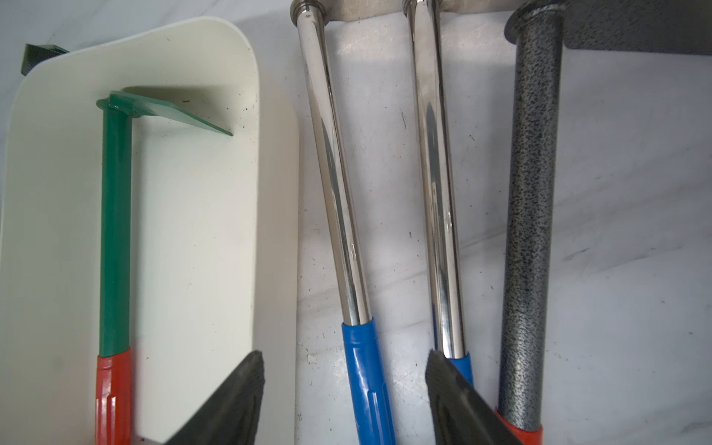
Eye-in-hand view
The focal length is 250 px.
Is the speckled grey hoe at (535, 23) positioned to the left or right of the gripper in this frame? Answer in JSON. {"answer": "right"}
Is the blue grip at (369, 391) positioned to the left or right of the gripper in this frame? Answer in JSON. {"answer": "right"}
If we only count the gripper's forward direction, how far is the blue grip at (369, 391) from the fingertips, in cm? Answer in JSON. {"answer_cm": 4.7}
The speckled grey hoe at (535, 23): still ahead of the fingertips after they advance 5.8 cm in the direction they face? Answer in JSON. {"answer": true}
